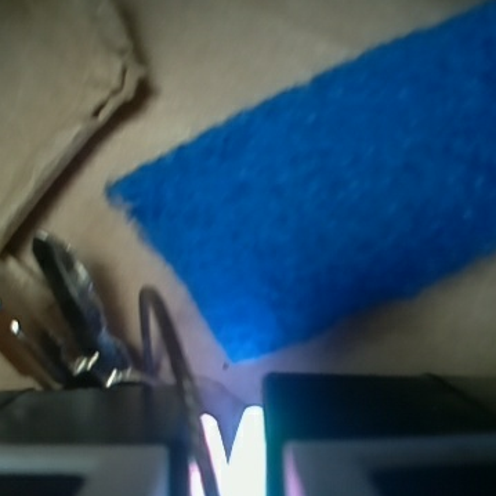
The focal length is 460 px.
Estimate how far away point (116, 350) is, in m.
0.072
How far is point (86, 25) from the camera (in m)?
0.078
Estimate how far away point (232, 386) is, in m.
0.073
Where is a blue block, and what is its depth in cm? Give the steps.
Position in the image: (312, 210)
Edge pixels: (362, 55), (463, 264)
Size in the image = sqrt((463 - 362)^2 + (264 - 55)^2) = 232 px
Actual size: about 2.6 cm
Depth = focal length * actual size / size in the image = 460 * 2.6 / 232 = 5.2 cm
